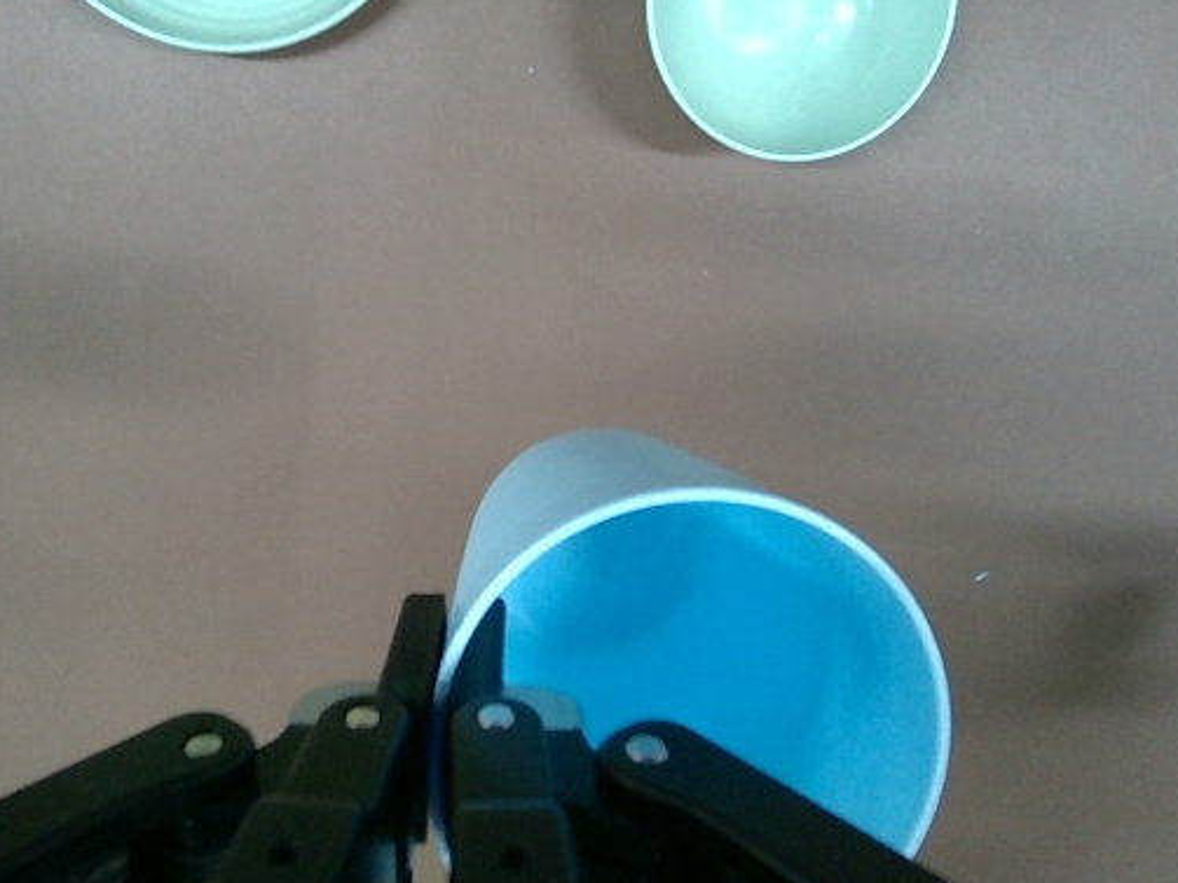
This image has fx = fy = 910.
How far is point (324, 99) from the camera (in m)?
0.44
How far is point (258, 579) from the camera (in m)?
0.50
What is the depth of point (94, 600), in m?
0.50
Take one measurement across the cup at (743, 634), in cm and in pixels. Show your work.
True size: about 8.1 cm
Endpoints: (467, 550), (946, 697)
Size in pixels = sqrt((946 - 467)^2 + (697 - 550)^2) = 501 px
